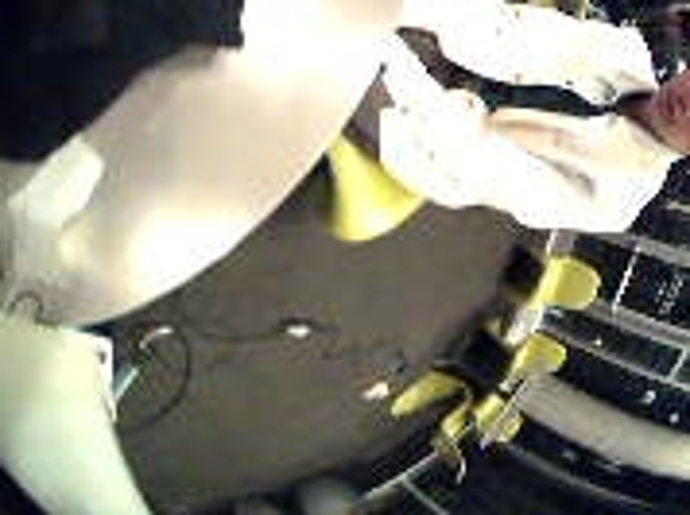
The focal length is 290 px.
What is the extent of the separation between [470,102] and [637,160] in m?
0.35

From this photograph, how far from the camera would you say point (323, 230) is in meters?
1.26

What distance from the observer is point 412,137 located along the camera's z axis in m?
0.48

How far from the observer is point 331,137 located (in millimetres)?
282

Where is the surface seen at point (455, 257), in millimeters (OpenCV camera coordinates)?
(727, 32, 1938)

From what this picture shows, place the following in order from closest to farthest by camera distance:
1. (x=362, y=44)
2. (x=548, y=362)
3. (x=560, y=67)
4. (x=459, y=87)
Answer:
(x=362, y=44)
(x=560, y=67)
(x=459, y=87)
(x=548, y=362)

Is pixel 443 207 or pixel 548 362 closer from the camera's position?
pixel 443 207

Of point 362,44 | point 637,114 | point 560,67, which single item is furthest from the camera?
point 560,67

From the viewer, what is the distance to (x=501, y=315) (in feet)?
9.91

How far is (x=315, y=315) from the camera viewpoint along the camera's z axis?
4.915 ft

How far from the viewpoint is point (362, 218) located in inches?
30.50

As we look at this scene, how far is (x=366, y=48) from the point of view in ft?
0.81

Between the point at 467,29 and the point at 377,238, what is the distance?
3.658ft

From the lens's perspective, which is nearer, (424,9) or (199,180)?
(199,180)

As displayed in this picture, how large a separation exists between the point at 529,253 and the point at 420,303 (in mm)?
1228

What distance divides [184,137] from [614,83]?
67.1 cm

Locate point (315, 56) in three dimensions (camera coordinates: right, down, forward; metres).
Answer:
(-0.035, -0.181, 0.228)

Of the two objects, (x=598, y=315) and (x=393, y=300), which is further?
(x=598, y=315)

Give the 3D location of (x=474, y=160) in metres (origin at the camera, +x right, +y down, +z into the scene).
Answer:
(0.213, -0.147, 0.431)

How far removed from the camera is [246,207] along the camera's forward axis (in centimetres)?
27.8

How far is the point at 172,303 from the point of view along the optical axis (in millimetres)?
1103

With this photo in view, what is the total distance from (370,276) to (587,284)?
81.35 inches

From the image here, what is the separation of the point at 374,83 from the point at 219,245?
338 mm
